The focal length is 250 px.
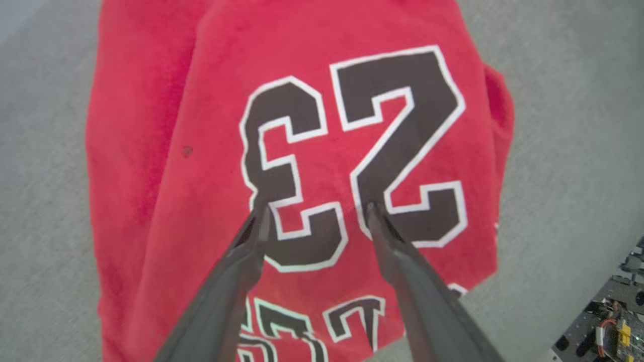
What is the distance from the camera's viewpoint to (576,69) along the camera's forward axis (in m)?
0.186

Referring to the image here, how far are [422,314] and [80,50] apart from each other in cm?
25.5

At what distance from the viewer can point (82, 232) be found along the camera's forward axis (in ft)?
0.489

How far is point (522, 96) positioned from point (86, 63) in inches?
12.39

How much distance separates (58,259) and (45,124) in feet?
0.296

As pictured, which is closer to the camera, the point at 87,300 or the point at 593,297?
the point at 87,300

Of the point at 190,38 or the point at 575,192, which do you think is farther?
the point at 575,192

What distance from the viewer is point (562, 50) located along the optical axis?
7.27 inches

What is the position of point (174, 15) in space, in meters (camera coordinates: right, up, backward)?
(-0.078, 0.084, -0.127)

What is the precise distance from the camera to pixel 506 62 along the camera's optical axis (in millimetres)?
177

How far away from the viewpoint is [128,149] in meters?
0.132

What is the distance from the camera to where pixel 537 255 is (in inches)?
7.06

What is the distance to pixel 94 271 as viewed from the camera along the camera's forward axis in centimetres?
14.7

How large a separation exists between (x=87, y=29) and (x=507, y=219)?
1.097 feet

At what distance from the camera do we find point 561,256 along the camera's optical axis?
0.183m

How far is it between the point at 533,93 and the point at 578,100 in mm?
45

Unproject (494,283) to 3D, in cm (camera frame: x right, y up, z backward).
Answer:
(12.4, -7.9, -17.4)

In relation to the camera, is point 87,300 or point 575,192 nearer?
point 87,300

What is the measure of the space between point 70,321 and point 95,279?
3.1cm

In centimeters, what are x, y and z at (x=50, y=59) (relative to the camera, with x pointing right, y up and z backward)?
(-19.6, 8.3, -16.6)

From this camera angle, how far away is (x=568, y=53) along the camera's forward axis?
0.185 meters
